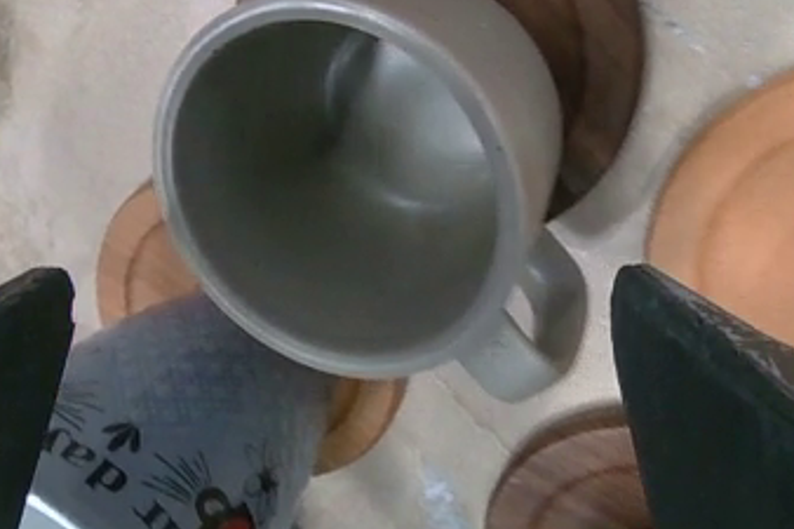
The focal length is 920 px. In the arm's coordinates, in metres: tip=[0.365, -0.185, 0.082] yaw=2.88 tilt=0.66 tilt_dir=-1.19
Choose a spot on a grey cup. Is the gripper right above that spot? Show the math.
Grey cup: at (360, 128)
Spot straight below the gripper: (460, 177)
Offset right in the image: about -0.023 m
Offset up in the image: about 0.009 m
Image right, in the arm's axes = (cos(yaw), sin(yaw)) = (cos(2.88), sin(2.88)) = (-0.966, 0.259)
Image up, in the arm's axes = (-sin(yaw), cos(yaw)) = (-0.259, -0.966)
Move = offset right * image right + offset up * image up = -0.023 * (-0.966, 0.259) + 0.009 * (-0.259, -0.966) = (0.020, -0.015) m
New position = tip + move = (0.365, -0.185) + (0.020, -0.015) = (0.385, -0.200) m
Length of the move = sqrt(0.020^2 + (-0.015)^2) = 0.025 m
Lined up (within 0.02 m)? 0.025 >= 0.02, so no
